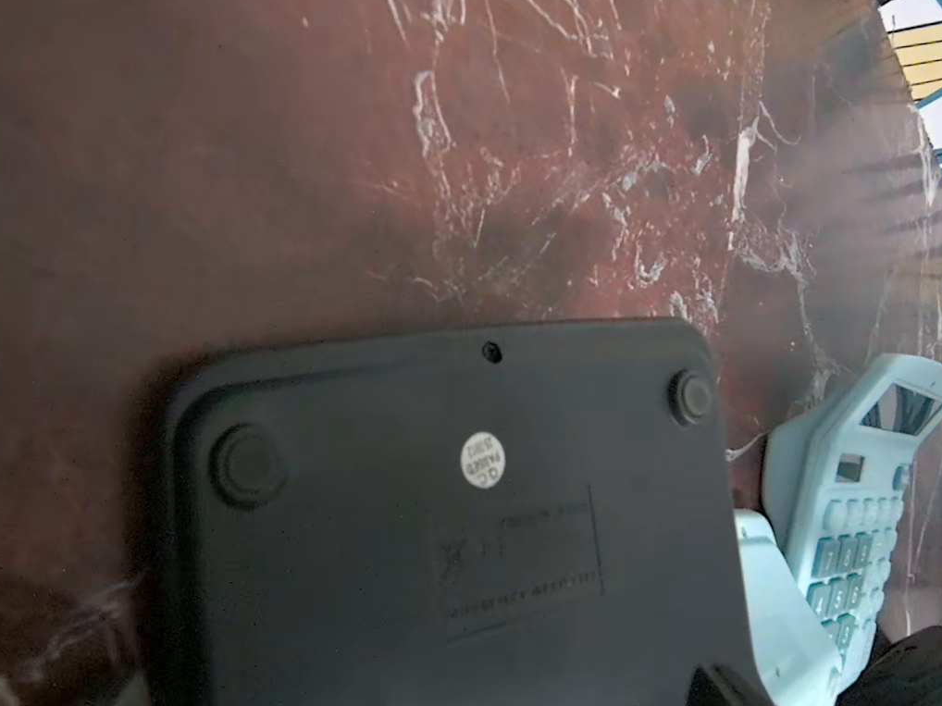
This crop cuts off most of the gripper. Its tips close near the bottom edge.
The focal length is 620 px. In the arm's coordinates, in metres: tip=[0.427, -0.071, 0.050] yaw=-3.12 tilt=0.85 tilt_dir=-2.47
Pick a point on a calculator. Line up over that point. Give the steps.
Calculator: pixel (839, 453)
Spot straight below the gripper: (372, 667)
Error right in the image ≈ 0.213 m
Error up in the image ≈ 0.010 m
Image right, in the arm's axes = (cos(yaw), sin(yaw)) = (cos(-3.12), sin(-3.12)) = (-1.000, -0.022)
Image up, in the arm's axes = (-sin(yaw), cos(yaw)) = (0.022, -1.000)
Move = error right × image right + error up × image up = 0.213 × (-1.000, -0.022) + 0.010 × (0.022, -1.000) = (-0.213, -0.015) m
Goal = tip + move = (0.427, -0.071) + (-0.213, -0.015) = (0.214, -0.086) m
Length of the move = √((-0.213)² + (-0.015)²) = 0.214 m
Lined up already (within 0.02 m)? 0.214 ≥ 0.02, so no
